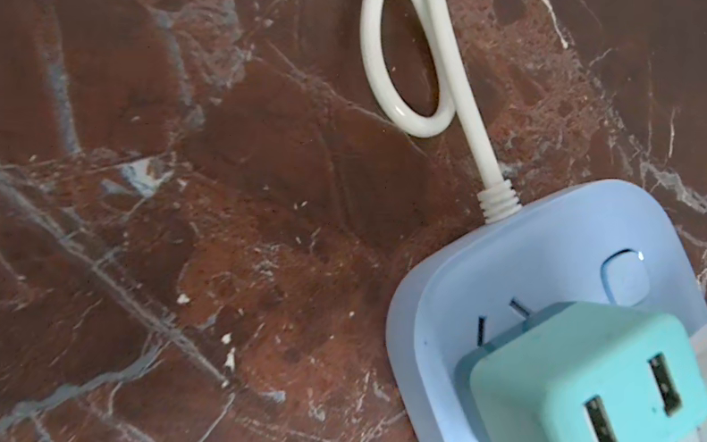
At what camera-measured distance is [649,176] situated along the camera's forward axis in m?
0.234

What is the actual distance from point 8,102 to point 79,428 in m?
0.079

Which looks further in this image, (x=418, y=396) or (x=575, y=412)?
(x=418, y=396)

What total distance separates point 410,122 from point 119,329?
0.102 m

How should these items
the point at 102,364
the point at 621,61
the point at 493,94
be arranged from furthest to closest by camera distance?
the point at 621,61
the point at 493,94
the point at 102,364

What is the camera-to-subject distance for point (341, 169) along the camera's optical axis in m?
0.189

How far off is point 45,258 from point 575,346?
0.432 ft

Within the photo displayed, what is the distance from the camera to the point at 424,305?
0.525ft

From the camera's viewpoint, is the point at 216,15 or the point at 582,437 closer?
the point at 582,437

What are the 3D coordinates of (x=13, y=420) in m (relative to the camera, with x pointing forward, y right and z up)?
(0.153, -0.082, -0.046)

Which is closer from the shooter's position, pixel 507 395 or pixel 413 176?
pixel 507 395

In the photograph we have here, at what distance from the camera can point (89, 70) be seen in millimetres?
168

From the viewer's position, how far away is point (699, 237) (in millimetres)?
241

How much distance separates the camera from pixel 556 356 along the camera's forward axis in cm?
13.0

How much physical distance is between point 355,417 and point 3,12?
5.49 inches

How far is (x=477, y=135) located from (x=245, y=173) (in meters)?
0.072

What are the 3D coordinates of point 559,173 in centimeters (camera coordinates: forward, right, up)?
(21.8, 7.7, 1.6)

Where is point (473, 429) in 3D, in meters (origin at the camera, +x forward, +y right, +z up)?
(0.158, 0.033, -0.053)

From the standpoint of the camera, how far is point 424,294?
0.161 metres

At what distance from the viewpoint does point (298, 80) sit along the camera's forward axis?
0.187m

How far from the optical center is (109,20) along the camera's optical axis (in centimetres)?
17.1

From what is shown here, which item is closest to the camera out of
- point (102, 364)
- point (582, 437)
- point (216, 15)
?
point (582, 437)

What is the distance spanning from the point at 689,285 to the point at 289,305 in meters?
0.127
